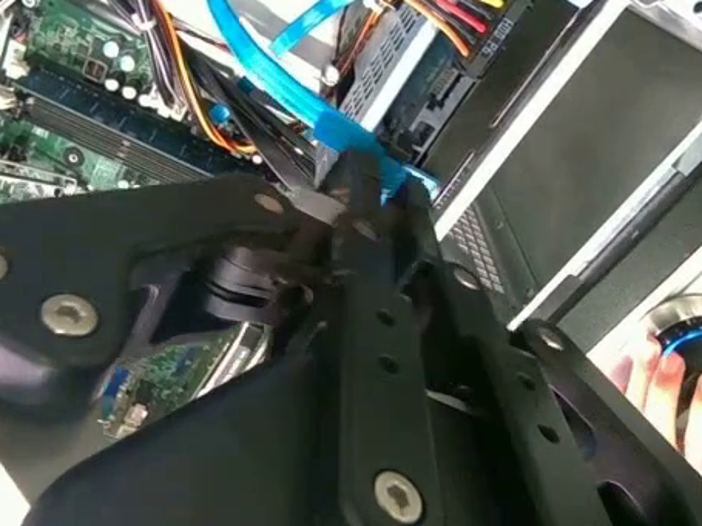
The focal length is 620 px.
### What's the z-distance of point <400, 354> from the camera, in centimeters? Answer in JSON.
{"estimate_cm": 8.5}

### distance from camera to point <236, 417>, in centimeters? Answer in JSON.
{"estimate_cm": 7.2}

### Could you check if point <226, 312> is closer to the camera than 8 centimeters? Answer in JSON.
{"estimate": false}

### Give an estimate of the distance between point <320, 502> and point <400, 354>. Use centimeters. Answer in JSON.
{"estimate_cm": 2.6}

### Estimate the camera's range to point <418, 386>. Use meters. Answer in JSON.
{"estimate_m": 0.081}

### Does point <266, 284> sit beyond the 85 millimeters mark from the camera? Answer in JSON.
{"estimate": true}

